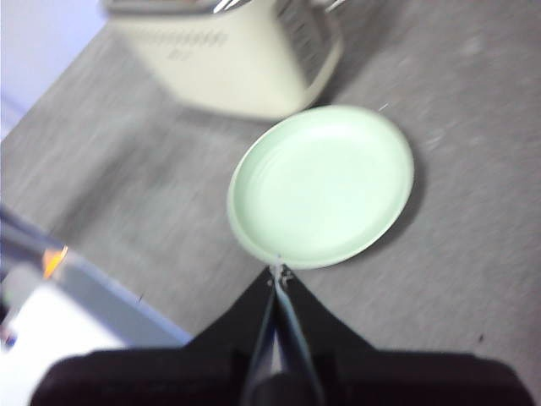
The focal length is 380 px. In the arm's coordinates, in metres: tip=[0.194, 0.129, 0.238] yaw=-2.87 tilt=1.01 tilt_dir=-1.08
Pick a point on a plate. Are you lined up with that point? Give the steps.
Plate: pixel (319, 186)
Going straight down, the gripper lands at: (367, 383)
Error right in the image ≈ -0.024 m
Error up in the image ≈ 0.197 m
Image right, in the arm's axes = (cos(yaw), sin(yaw)) = (cos(-2.87), sin(-2.87)) = (-0.963, -0.268)
Image up, in the arm's axes = (-sin(yaw), cos(yaw)) = (0.268, -0.963)
Move = error right × image right + error up × image up = -0.024 × (-0.963, -0.268) + 0.197 × (0.268, -0.963) = (0.076, -0.183) m
New position = tip + move = (0.194, 0.129) + (0.076, -0.183) = (0.270, -0.054) m
Length of the move = √(0.076² + (-0.183)²) = 0.198 m
Lined up (within 0.02 m)? 0.198 ≥ 0.02, so no
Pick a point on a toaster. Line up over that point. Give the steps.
Toaster: pixel (247, 58)
Going straight down, the gripper lands at: (367, 383)
Error right in the image ≈ -0.068 m
Error up in the image ≈ 0.292 m
Image right, in the arm's axes = (cos(yaw), sin(yaw)) = (cos(-2.87), sin(-2.87)) = (-0.963, -0.268)
Image up, in the arm's axes = (-sin(yaw), cos(yaw)) = (0.268, -0.963)
Move = error right × image right + error up × image up = -0.068 × (-0.963, -0.268) + 0.292 × (0.268, -0.963) = (0.144, -0.263) m
New position = tip + move = (0.194, 0.129) + (0.144, -0.263) = (0.338, -0.134) m
Length of the move = √(0.144² + (-0.263)²) = 0.300 m
Lined up to begin with (within 0.02 m)? 0.300 ≥ 0.02, so no
